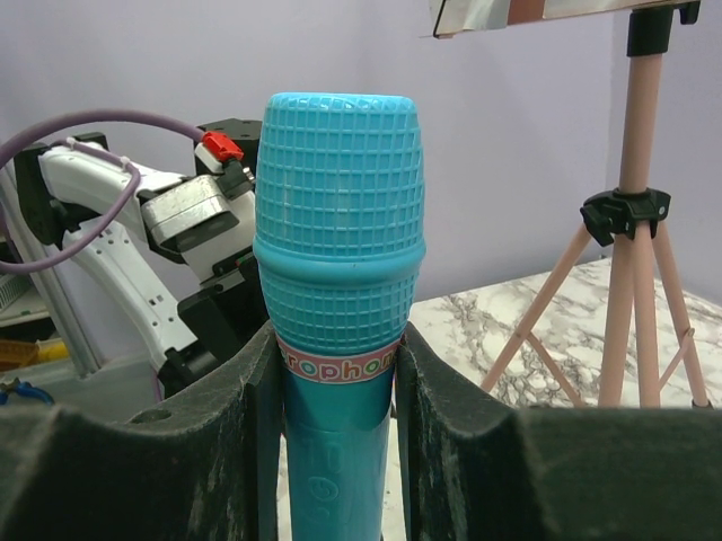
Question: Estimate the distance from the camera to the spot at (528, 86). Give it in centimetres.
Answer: 79 cm

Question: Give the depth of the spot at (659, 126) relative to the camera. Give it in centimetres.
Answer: 75 cm

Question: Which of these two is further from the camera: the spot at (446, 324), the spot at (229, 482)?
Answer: the spot at (446, 324)

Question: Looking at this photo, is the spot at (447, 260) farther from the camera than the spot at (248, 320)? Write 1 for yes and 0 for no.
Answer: 1

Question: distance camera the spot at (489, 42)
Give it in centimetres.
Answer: 75 cm

